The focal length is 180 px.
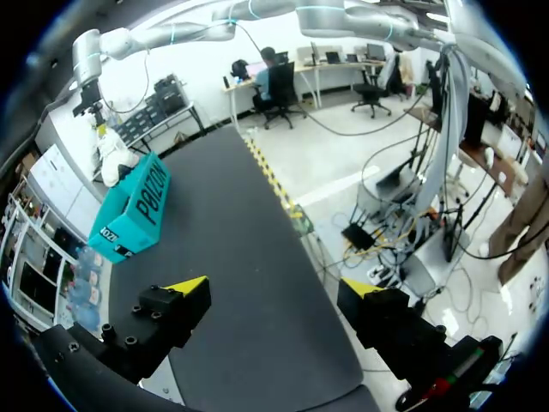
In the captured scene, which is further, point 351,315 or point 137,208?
point 137,208

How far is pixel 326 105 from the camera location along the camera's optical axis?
2.765 metres

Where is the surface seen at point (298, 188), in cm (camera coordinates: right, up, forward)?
(21.2, 19.7, 158.7)

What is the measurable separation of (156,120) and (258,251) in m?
2.918

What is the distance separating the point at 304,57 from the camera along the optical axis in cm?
246.5

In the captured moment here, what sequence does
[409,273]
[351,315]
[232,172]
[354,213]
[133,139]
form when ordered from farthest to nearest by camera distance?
[133,139], [354,213], [409,273], [232,172], [351,315]

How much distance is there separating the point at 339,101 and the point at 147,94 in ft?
11.113

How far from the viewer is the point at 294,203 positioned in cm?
147.8

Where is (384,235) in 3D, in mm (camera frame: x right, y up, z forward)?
(675, -153, 964)

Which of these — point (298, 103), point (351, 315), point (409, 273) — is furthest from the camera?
point (298, 103)

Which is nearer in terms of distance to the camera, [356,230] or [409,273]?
[409,273]

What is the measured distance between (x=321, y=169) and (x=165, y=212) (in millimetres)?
1454

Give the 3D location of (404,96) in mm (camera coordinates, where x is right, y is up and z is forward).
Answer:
(3011, 2654, 2767)

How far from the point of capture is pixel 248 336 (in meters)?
0.287

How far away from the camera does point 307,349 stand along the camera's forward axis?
249mm

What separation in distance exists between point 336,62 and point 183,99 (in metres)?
2.667

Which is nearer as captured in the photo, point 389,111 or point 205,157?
point 205,157

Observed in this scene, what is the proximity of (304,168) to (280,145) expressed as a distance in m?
0.582

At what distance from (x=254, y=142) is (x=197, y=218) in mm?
2040

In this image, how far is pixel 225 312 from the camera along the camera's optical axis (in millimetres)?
326

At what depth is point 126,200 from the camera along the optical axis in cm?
69.2

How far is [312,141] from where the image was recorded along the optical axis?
6.727 feet

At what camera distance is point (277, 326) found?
0.952ft
